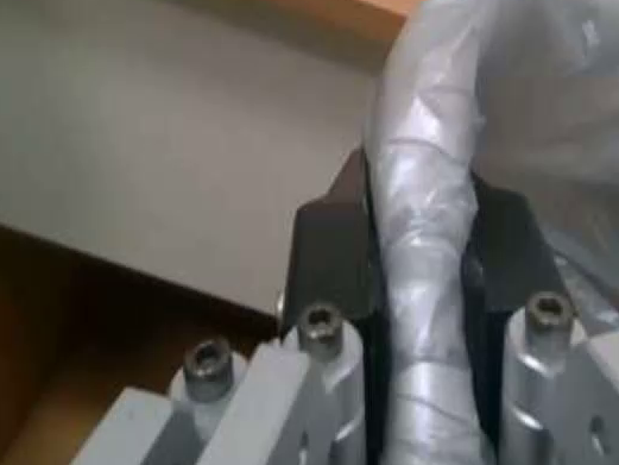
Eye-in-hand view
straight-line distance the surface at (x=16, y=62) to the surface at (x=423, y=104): 261 millimeters
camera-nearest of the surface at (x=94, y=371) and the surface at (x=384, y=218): The surface at (x=384, y=218)
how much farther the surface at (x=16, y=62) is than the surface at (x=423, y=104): 188 millimeters
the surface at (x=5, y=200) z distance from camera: 341 millimeters
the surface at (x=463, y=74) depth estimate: 120 millimeters
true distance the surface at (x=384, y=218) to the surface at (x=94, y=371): 511 millimeters
